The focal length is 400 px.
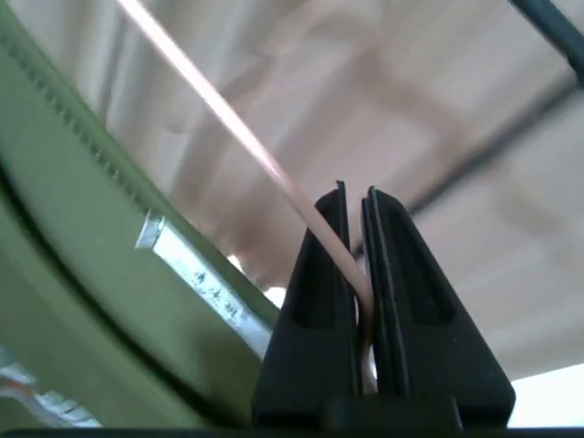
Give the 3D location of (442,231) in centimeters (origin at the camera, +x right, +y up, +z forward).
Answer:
(37.2, -3.2, 94.2)

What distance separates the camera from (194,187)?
1.093 metres

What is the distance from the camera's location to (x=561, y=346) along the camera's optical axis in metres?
1.004

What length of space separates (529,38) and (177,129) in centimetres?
74.5

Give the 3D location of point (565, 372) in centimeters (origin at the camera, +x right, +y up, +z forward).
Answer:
(74.8, -42.3, 100.3)

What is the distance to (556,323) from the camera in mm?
996

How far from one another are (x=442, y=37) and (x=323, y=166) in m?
0.364

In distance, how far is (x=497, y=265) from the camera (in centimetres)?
96.6

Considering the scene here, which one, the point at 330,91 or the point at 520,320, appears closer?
the point at 330,91

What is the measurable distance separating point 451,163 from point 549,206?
0.239 meters

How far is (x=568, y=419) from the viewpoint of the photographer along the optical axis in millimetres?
939

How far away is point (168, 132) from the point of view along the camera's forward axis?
38.21 inches

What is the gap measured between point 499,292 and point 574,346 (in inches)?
9.29

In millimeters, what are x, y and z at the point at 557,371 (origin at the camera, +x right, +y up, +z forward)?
(739, -426, 1020)

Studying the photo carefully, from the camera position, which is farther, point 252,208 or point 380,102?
point 252,208

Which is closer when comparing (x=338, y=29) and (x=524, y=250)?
(x=338, y=29)

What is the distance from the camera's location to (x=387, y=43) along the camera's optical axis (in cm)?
66.9

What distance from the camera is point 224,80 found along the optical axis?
829 millimetres

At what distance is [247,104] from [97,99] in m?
0.381

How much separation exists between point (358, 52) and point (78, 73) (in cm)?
63.8

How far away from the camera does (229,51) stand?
0.778 metres
